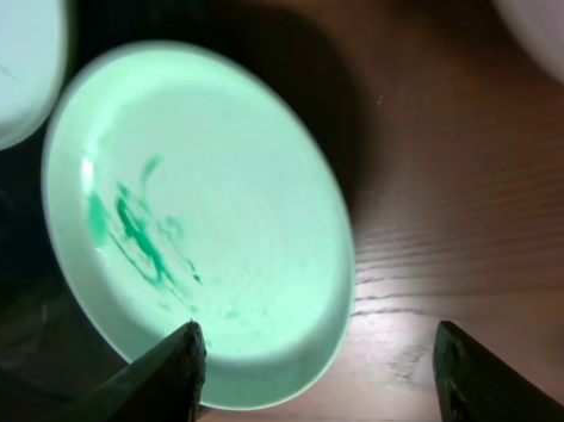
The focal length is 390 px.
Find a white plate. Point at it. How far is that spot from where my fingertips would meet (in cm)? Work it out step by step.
Where the fingertips would meet: at (312, 355), depth ≈ 9.5 cm
White plate: at (196, 210), depth ≈ 21.2 cm
Ahead = object depth − fingertip depth = 21.2 − 9.5 = 11.7 cm
Right of the fingertips ≈ -6.4 cm
Down from the fingertips ≈ -3.6 cm
Total distance = √(ahead² + right² + down²) = √(11.7² + (-6.4)² + (-3.6)²) = 13.8 cm
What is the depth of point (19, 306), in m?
0.28
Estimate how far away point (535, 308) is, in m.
0.20
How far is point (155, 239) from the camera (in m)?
0.23
